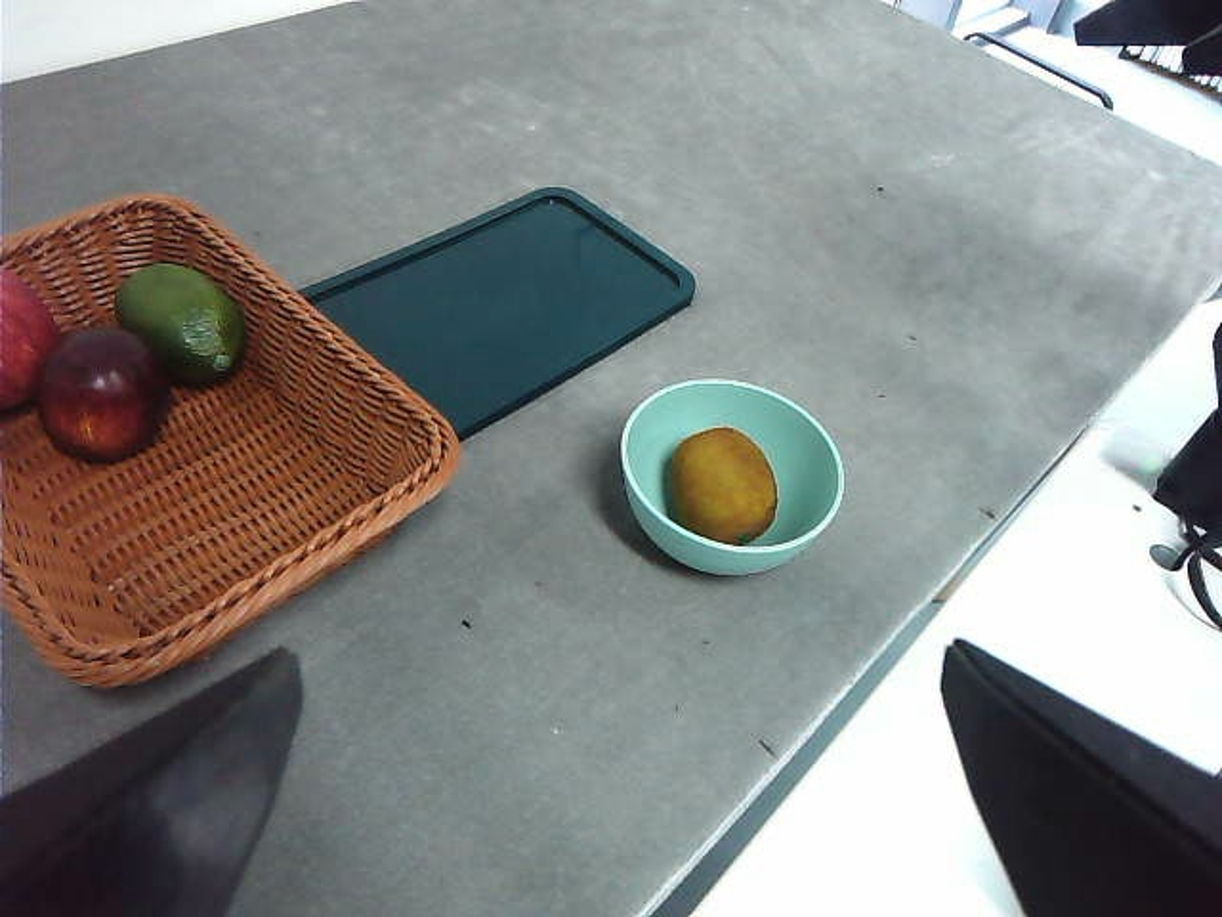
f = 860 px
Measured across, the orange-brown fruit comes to 5.8 centimeters.
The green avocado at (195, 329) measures 4.8 centimeters across.
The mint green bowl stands 4.6 centimeters high.
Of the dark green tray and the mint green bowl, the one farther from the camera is the dark green tray.
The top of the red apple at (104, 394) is 7.0 centimeters above the work surface.
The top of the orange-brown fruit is 4.4 centimeters above the work surface.
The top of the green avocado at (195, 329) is 6.5 centimeters above the work surface.
